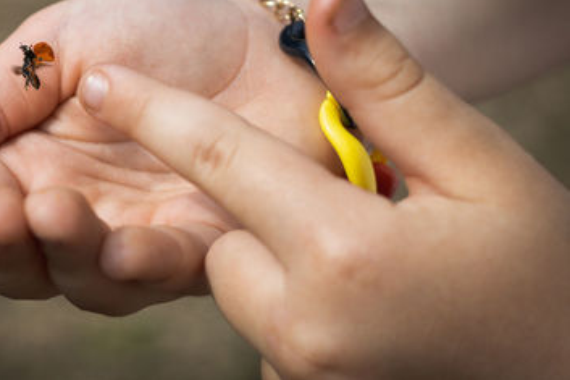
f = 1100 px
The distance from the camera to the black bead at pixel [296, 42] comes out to 245 mm.
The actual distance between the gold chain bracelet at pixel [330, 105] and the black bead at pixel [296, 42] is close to 22 mm.
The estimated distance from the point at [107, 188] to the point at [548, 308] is 90 mm.
